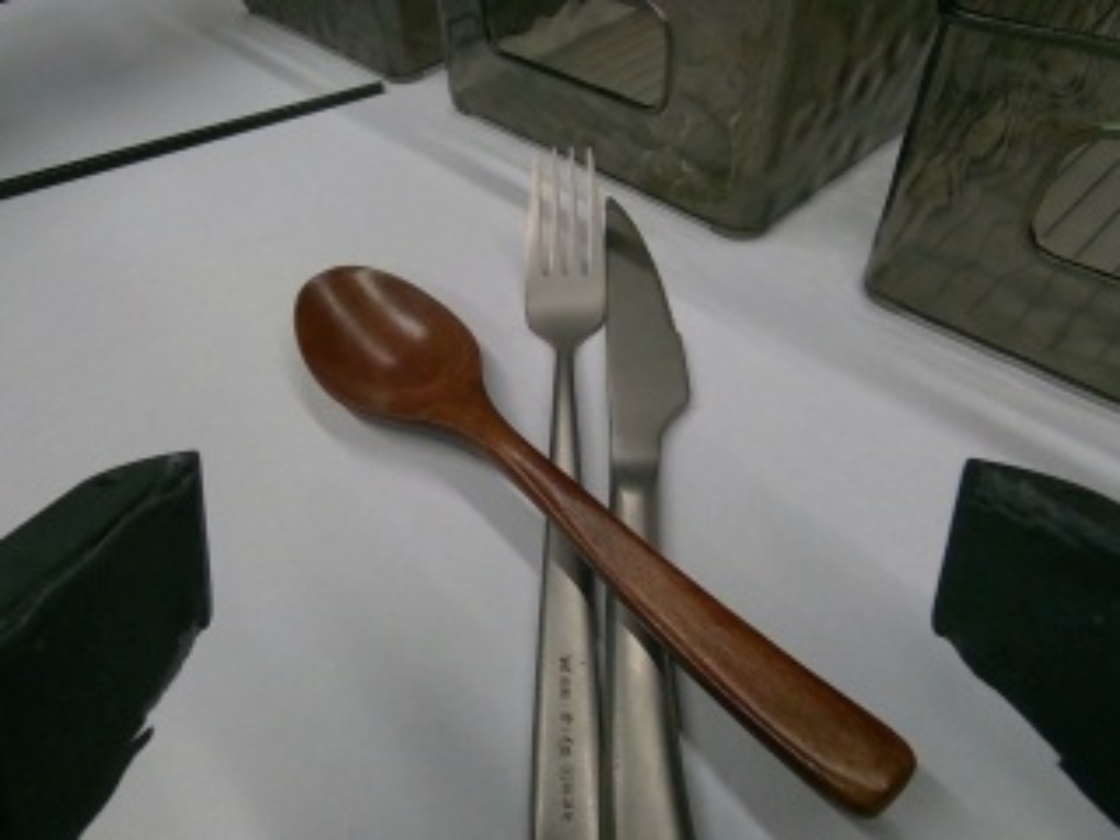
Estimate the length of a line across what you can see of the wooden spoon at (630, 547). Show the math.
Real size ≈ 17.4 cm
Endpoints: (306, 284), (909, 773)
Size in pixels = √((909 - 306)² + (773 - 284)²) = 776 px
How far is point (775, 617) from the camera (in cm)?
15.2
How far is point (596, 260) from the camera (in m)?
0.232
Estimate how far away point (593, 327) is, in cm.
21.2
